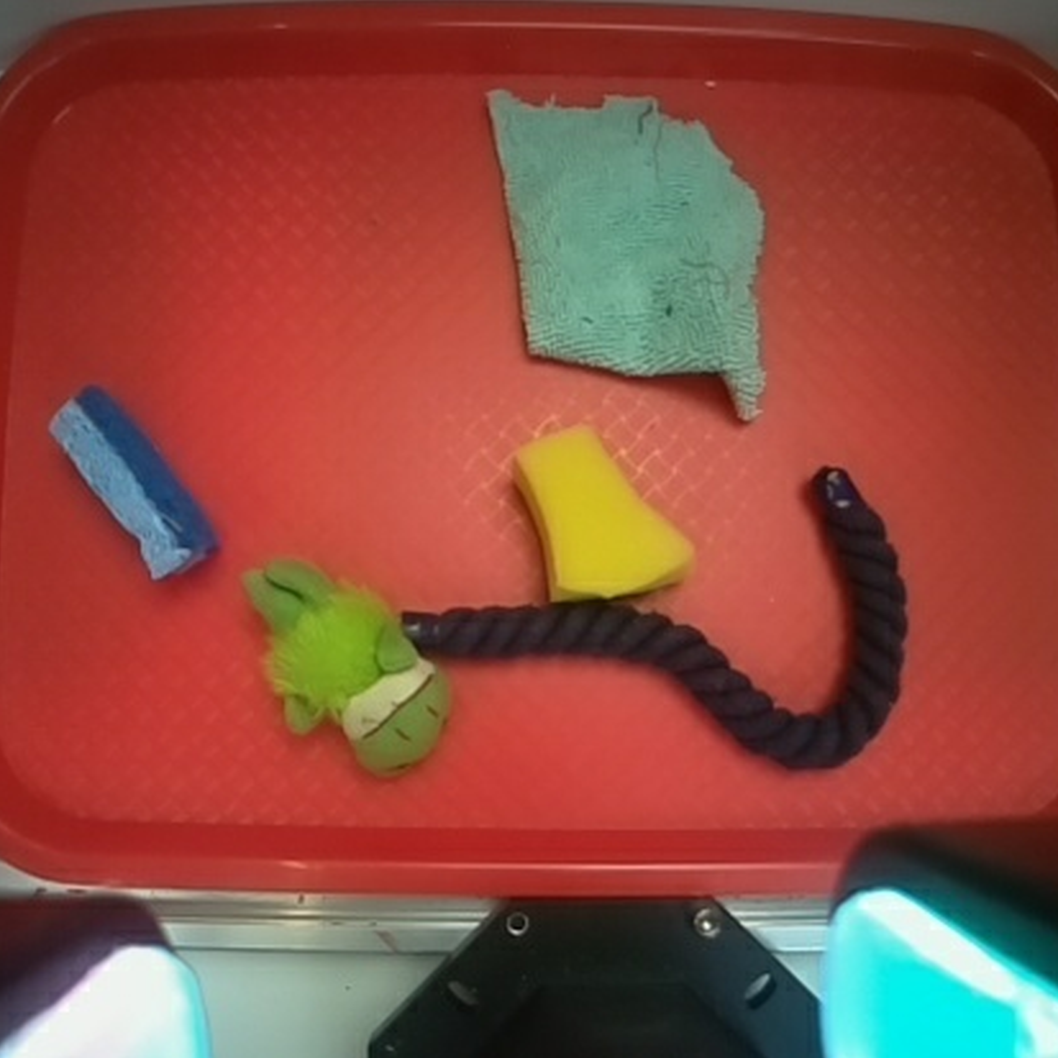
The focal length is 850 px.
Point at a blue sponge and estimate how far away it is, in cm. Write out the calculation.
Location: (134, 480)
Endpoints: (102, 503), (163, 461)
Size in the image = √((163 - 102)² + (503 - 461)²) = 74 px
Physical size ≈ 2.3 cm
Depth = focal length × physical size / size in the image = 850 × 2.3 / 74 = 26.4 cm
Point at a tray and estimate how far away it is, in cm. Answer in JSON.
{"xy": [508, 833], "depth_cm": 26.5}
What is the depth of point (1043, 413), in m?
0.279
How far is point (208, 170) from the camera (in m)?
0.286
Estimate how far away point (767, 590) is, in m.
0.273
